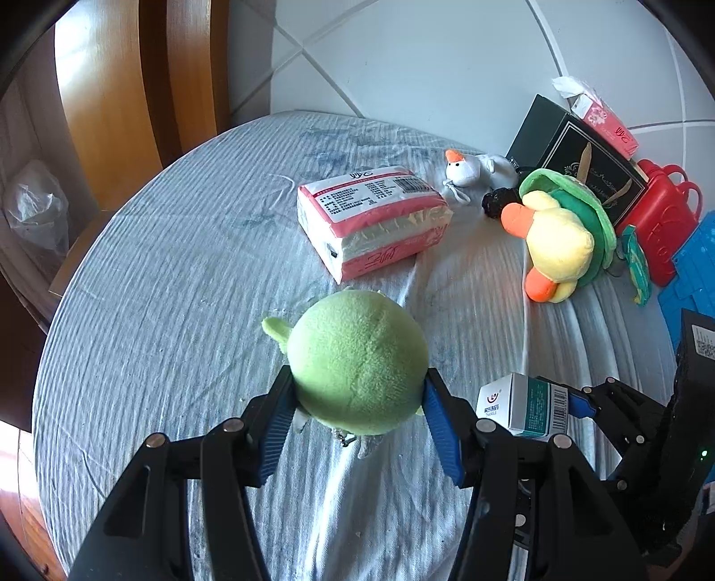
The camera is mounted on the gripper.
the pink tissue pack @ (373,221) to the small white goose toy @ (469,172) straight line (centimeters): 22
depth of the pink tissue pack @ (373,221) (centimeters): 20
the round green plush toy @ (355,362) vs the pale blue cloth @ (156,313) farther: pale blue cloth
the point at (157,276) distance from viewpoint (centimeters): 21
